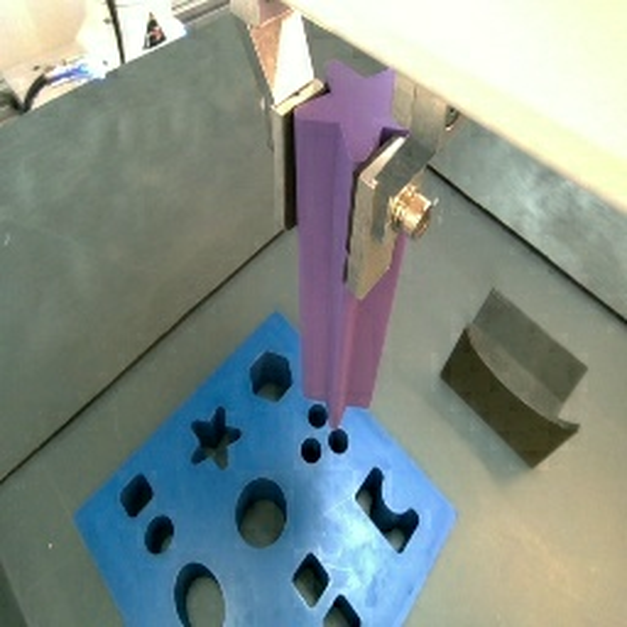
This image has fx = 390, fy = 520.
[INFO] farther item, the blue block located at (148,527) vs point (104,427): point (104,427)
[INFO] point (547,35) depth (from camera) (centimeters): 6.7
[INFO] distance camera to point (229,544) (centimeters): 31.1
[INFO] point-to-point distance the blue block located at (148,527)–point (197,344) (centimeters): 17.3
